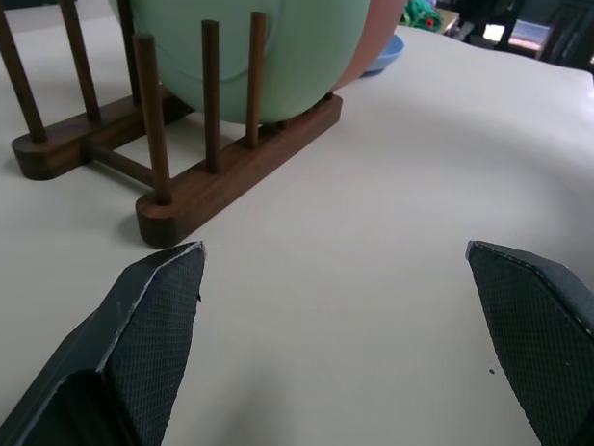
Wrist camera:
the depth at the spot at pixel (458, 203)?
26.1 cm.

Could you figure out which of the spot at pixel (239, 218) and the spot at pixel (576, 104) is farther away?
The spot at pixel (576, 104).

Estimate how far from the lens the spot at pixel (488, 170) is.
30.5 cm.

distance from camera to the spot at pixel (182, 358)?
8.3 cm.

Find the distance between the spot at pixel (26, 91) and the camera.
21.2 cm.

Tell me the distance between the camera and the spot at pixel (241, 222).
22.1 cm.

